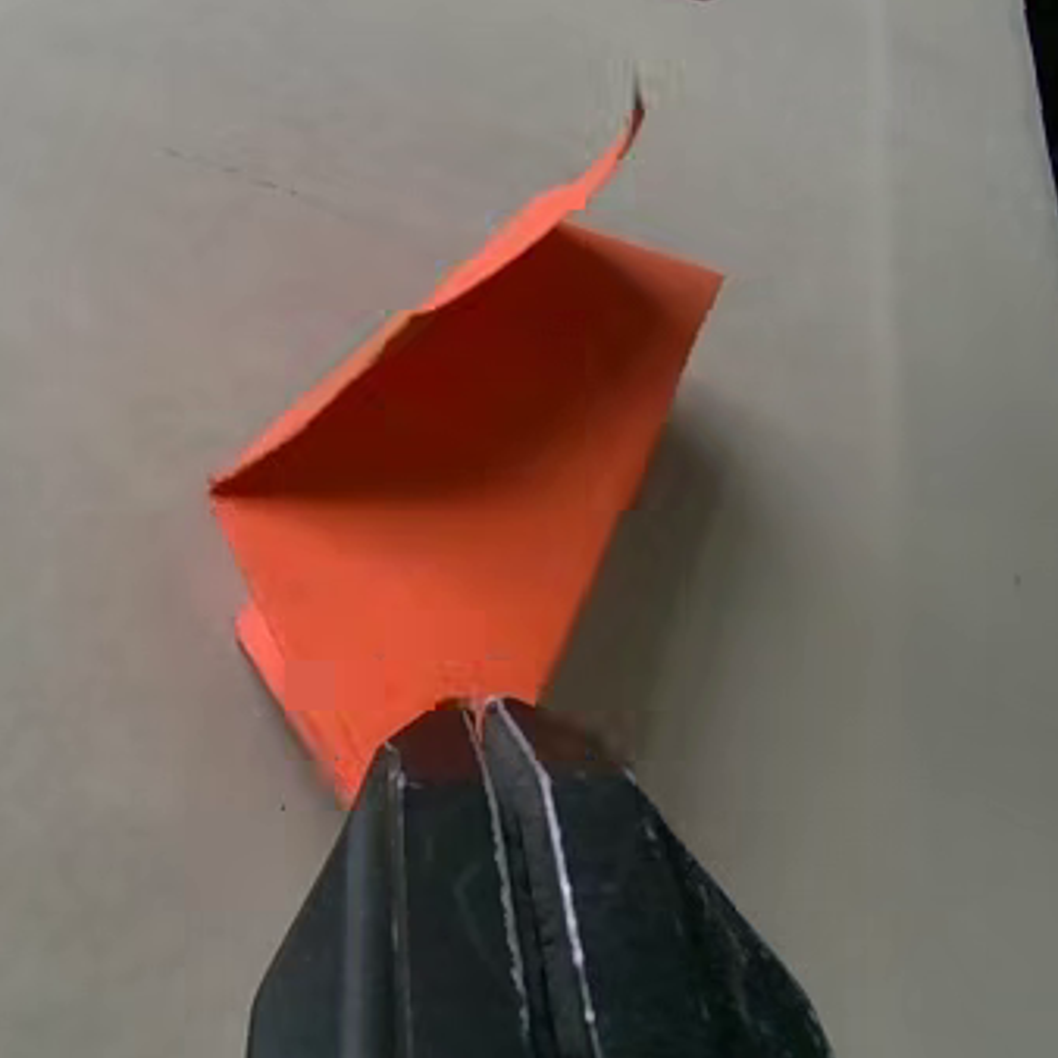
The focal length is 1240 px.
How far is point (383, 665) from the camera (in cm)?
15.0
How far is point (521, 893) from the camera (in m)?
0.069
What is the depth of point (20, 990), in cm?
13.3
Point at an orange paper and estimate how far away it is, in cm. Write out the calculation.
Pixel: (417, 521)
Endpoints: (383, 330), (594, 569)
Span in pixels = sqrt((594 - 383)^2 + (569 - 330)^2) = 319 px
True span ≈ 4.5 cm
Distance from the camera = focal length * true span / span in pixels = 1240 * 4.5 / 319 = 17.5 cm
